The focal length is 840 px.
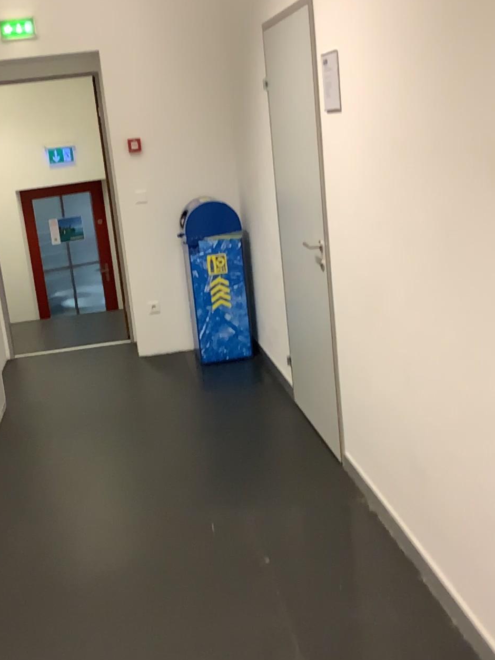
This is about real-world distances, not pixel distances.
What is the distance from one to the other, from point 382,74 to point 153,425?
257 centimetres

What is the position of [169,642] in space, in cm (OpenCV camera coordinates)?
(-25, 99, 266)

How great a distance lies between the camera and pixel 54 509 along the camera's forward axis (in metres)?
3.65

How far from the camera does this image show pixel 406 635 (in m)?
2.62

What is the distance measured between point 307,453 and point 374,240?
1504 mm

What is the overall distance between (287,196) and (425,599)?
224cm

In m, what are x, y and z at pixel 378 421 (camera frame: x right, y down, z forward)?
(0.49, 0.34, 3.18)

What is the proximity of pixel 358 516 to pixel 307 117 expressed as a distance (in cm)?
171

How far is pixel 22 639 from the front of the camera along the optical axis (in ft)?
8.95

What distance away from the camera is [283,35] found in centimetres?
387

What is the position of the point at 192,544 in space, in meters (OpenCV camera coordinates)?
(-0.21, 0.84, 3.28)

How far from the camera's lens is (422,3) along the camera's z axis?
7.35 feet

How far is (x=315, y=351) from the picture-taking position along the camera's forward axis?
3961mm

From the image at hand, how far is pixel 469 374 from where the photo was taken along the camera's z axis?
2281 mm

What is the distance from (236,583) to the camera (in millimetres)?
2981

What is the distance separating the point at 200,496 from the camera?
3.70 m
